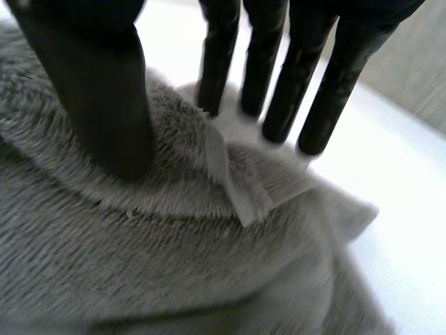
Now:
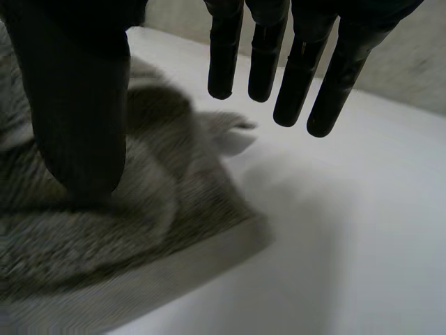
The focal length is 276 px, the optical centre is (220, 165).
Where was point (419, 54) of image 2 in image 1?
out of view
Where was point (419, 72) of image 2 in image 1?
out of view
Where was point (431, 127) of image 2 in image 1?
out of view
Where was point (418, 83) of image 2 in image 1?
out of view
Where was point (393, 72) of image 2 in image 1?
out of view
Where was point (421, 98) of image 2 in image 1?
out of view
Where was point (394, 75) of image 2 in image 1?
out of view
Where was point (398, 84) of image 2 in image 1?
out of view
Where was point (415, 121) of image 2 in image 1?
out of view
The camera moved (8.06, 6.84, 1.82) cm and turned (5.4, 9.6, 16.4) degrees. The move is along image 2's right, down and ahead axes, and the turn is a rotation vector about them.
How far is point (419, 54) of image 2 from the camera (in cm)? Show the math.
Same point in image 1: out of view, so can't triangulate
Estimated depth ≈ 49.6 cm
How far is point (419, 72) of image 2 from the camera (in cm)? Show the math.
Same point in image 1: out of view, so can't triangulate
Estimated depth ≈ 50.5 cm
